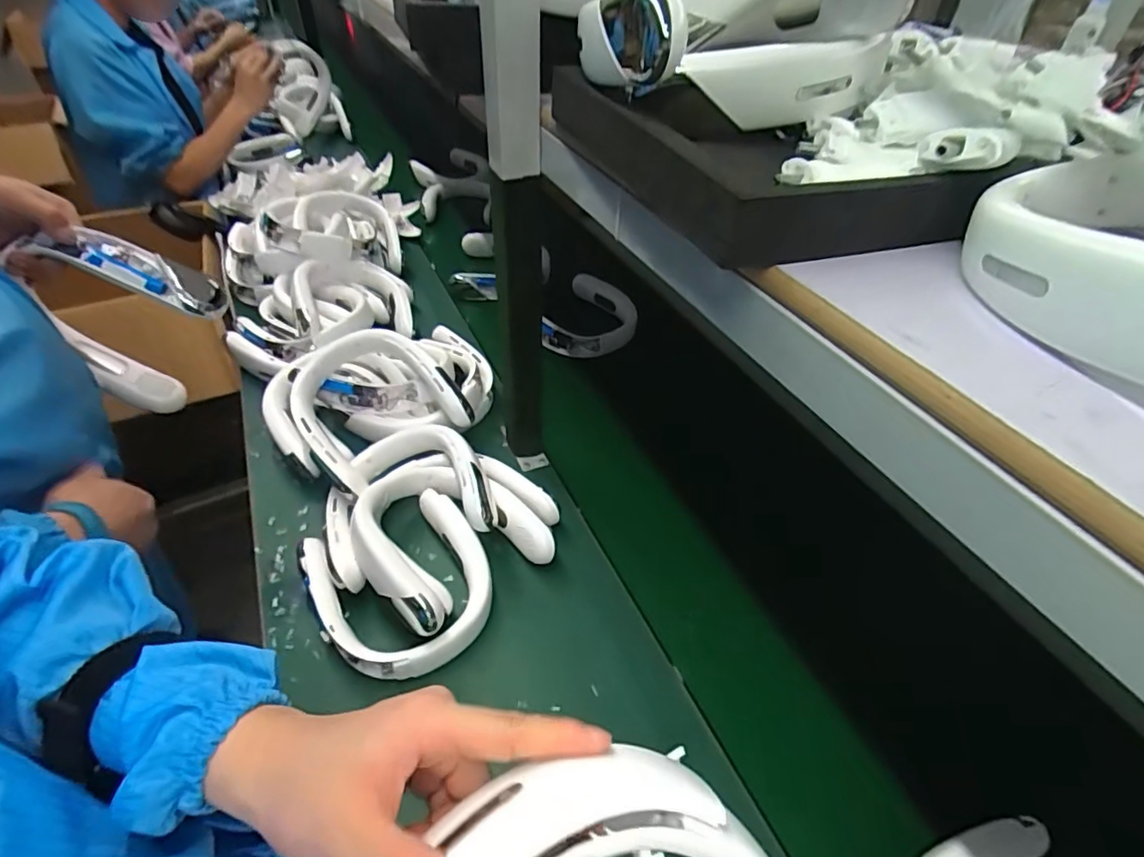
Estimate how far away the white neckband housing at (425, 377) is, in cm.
73.3
